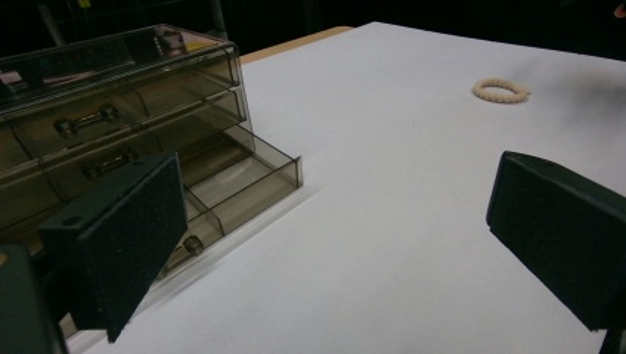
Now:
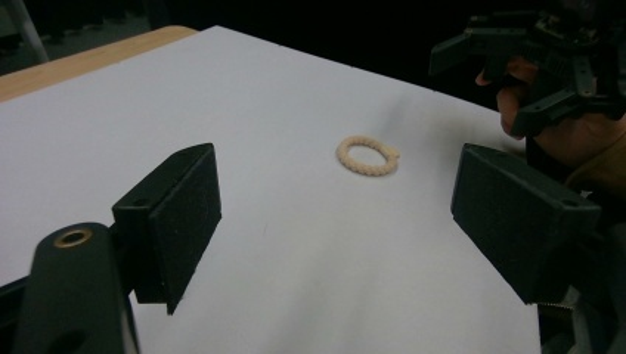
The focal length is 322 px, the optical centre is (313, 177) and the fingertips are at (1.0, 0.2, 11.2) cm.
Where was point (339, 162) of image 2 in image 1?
[474, 93]
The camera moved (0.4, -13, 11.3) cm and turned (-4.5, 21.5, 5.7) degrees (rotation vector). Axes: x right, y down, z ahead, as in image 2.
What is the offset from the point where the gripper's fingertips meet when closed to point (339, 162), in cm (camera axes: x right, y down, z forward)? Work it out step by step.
Same point in image 1: (474, 93)
Lens distortion: small
Corrected for the turn = (474, 93) rotated by (4.5, -21.5, -5.7) degrees = (334, 66)
Disparity in y = 66 − 162 = -96 px
Pixels from centre = 66 − 177 = -111 px
Depth = (focal length × move down − pixels from centre × move ahead) ÷ disparity = (322 × (-13) − (-111) × 11.3) ÷ (-96) = (-4186 − (-1254.3)) ÷ (-96) = -2931.7 ÷ (-96) = 30.5 cm
Right of the camera = (x − centre x) × depth ÷ focal length = (339 − 313) × 30.5 ÷ 322 = 2.5 cm
Down from the camera = (y − centre y) × depth ÷ focal length = (162 − 177) × 30.5 ÷ 322 = -1.4 cm
Offset = (right, down, depth) − fingertips = (2.5, -1.4, 30.5) − (1.0, 0.2, 11.2) = (1.5, -1.6, 19.3) cm
Between the fingers? no
